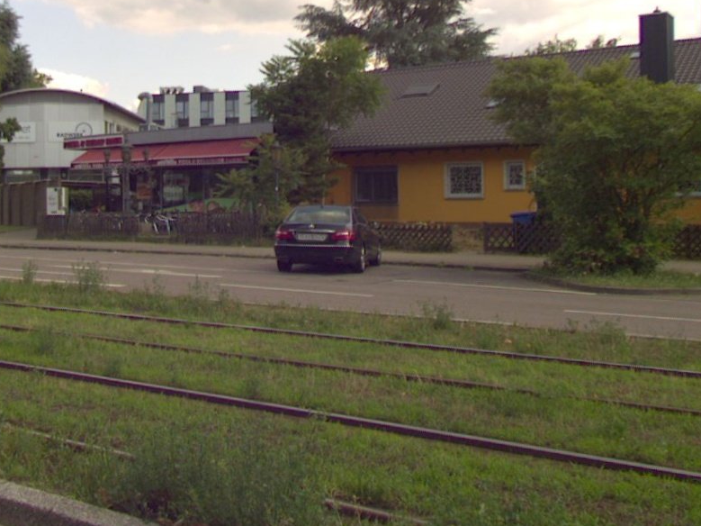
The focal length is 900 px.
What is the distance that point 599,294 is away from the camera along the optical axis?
16.1m

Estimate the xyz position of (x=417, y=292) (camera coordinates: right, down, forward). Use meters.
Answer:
(1.08, 0.46, 15.85)

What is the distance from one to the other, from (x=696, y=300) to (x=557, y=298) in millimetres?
2011

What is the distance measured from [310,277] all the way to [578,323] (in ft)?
25.7

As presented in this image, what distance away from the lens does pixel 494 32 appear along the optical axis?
6566 cm

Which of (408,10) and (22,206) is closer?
(22,206)

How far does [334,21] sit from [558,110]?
147ft

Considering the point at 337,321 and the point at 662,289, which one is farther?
the point at 662,289

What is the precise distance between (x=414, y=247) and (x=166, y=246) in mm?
8942

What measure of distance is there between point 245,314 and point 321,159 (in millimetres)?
21344

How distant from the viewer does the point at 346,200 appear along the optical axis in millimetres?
35798

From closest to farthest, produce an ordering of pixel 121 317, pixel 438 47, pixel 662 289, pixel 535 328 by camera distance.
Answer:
pixel 535 328 → pixel 121 317 → pixel 662 289 → pixel 438 47

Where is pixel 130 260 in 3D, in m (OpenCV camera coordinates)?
(-6.02, -0.01, 24.04)

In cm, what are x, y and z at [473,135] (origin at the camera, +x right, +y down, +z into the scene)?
(424, -440, 3278)

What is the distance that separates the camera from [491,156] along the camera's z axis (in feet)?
108

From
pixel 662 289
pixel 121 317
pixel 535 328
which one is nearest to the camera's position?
pixel 535 328

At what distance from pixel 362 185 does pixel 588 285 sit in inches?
759

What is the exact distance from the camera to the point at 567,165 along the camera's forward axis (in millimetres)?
19626

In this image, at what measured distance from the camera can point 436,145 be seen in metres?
32.7

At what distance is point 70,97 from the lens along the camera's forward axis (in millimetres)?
64984

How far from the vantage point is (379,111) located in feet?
110

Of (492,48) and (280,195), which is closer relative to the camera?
(280,195)

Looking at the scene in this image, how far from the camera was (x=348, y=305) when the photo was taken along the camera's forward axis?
43.4 ft
